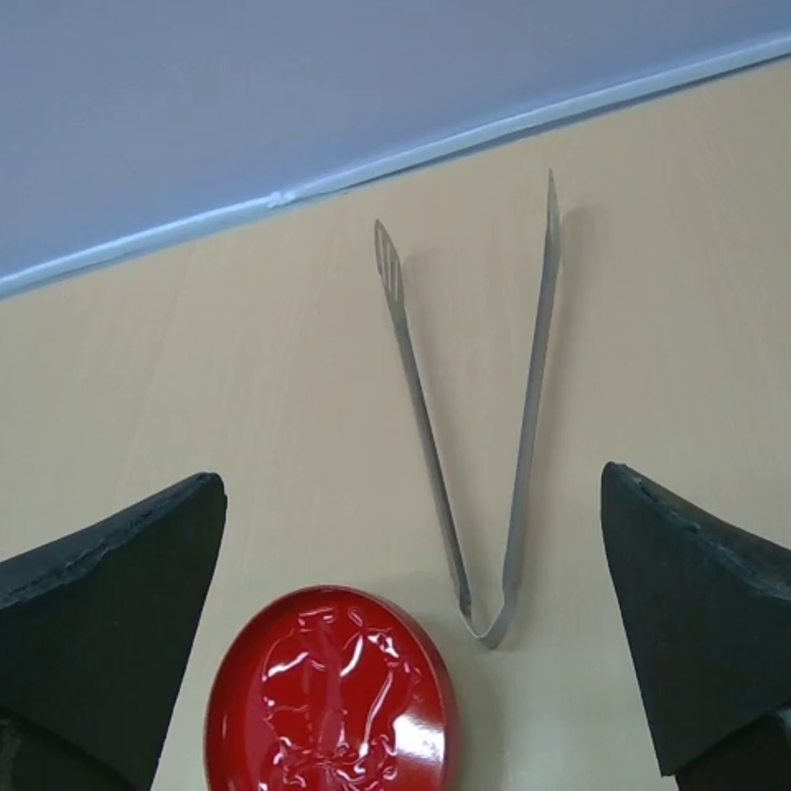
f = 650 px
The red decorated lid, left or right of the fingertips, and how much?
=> 1.4 in to the left.
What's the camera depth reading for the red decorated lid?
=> 10.5 in.
